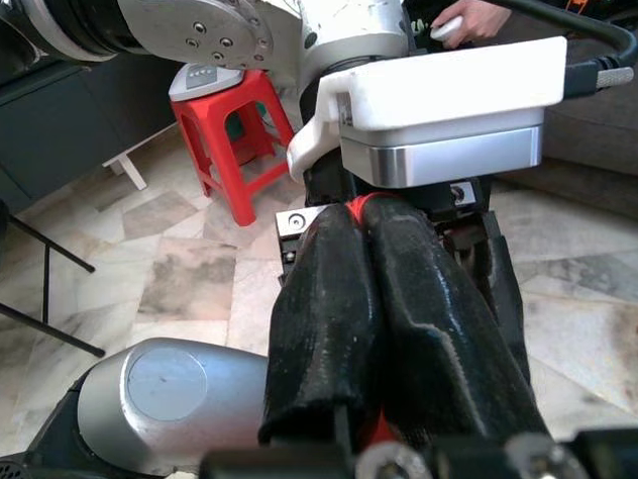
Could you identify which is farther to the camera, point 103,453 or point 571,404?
point 571,404

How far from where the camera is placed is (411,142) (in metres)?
0.08

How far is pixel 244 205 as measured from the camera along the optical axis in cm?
128.4

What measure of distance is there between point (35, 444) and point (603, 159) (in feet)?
3.31

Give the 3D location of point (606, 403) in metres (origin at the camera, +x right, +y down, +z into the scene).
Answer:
(0.552, 0.315, 0.795)

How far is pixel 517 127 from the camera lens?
0.279 ft

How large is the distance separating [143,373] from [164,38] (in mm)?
195

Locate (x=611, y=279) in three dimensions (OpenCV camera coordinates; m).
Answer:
(0.643, 0.088, 0.904)

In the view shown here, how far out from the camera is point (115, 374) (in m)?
0.26

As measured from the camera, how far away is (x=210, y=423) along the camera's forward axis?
0.26 m

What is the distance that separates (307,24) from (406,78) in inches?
4.53

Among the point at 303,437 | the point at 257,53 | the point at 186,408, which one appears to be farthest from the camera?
the point at 186,408

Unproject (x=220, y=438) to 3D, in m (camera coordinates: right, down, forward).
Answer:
(-0.061, 0.123, 0.256)

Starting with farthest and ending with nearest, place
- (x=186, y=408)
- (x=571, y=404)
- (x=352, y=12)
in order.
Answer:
(x=571, y=404)
(x=186, y=408)
(x=352, y=12)

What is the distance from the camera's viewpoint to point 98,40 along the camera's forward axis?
21.9cm

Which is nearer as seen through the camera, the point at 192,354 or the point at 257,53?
the point at 257,53

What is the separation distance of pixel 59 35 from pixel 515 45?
0.765ft

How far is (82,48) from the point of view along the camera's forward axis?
22.5 cm

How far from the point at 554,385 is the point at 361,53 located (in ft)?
2.91

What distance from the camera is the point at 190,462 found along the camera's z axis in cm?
25.5

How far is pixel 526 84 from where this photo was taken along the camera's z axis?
0.08 m

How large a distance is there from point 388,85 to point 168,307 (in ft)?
3.80
